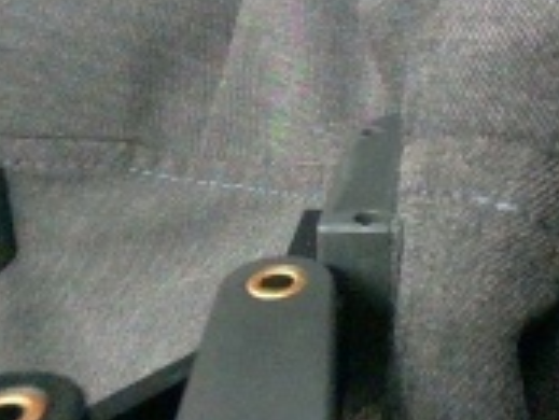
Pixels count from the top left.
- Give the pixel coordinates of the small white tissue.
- Not found.
- Which of the two, the cloth at (531, 79) or the surface at (72, 289), is further from the camera?
- The surface at (72, 289).
